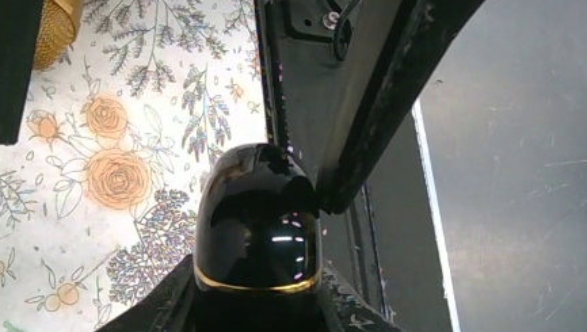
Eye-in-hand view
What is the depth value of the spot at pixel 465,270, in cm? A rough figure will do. 47
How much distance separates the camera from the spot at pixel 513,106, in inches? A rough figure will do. 22
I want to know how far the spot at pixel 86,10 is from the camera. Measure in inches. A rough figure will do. 15
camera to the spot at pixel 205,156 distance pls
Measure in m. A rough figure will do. 0.40
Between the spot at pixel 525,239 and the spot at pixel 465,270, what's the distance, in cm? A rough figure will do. 8
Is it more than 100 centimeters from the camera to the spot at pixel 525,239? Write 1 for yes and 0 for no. 0
